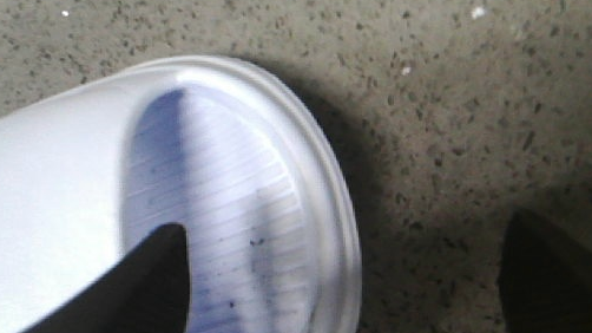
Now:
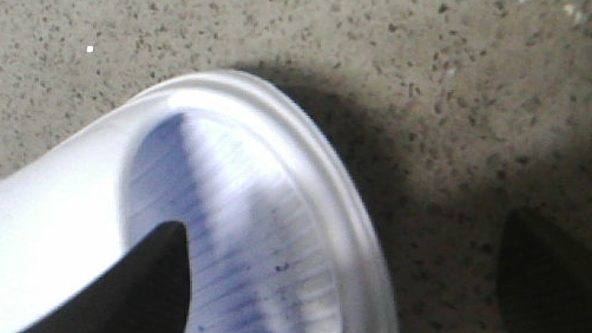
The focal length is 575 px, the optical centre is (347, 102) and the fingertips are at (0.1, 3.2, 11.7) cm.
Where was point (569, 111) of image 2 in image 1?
[501, 113]
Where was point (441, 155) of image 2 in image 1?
[388, 141]
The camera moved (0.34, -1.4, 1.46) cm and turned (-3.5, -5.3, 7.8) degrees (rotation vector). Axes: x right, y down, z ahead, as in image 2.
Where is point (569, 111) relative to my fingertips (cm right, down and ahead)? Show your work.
Same point in image 1: (501, 113)
Lens distortion: small
With the camera's turn undone = (501, 113) rotated by (3.5, 5.3, -7.8) degrees = (557, 52)
Shift in y = 52 - 111 = -59 px
Pixels from centre = 52 - 102 = -50 px
Depth = (focal length * move down - pixels from centre * move ahead) / shift = (575 * (-1.4) - (-50) * 1.46) / (-59) = (-805 - (-73)) / (-59) = -732 / (-59) = 12.4 cm
Right of the camera = (x - centre x) * depth / focal length = (569 - 347) * 12.4 / 575 = 4.8 cm
Down from the camera = (y - centre y) * depth / focal length = (111 - 102) * 12.4 / 575 = 0.2 cm
From the fingertips = (right, down, depth) - fingertips = (4.8, 0.2, 12.4) - (0.1, 3.2, 11.7) = (4.7, -3.0, 0.7) cm
Would the fingertips close on that exact spot? no
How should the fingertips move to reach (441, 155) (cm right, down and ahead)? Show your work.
Same point in image 1: (388, 141)
Lens distortion: small
With the camera's turn undone = (388, 141) rotated by (3.5, 5.3, -7.8) degrees = (444, 97)
Shift in y = 97 - 155 = -58 px
Pixels from centre = 97 - 102 = -5 px
Depth = (focal length * move down - pixels from centre * move ahead) / shift = (575 * (-1.4) - (-5) * 1.46) / (-58) = (-805 - (-7.3)) / (-58) = -797.7 / (-58) = 13.8 cm
Right of the camera = (x - centre x) * depth / focal length = (441 - 347) * 13.8 / 575 = 2.3 cm
Down from the camera = (y - centre y) * depth / focal length = (155 - 102) * 13.8 / 575 = 1.3 cm
From the fingertips = (right, down, depth) - fingertips = (2.3, 1.3, 13.8) - (0.1, 3.2, 11.7) = (2.2, -1.9, 2.1) cm
Would the fingertips close on that exact spot? no
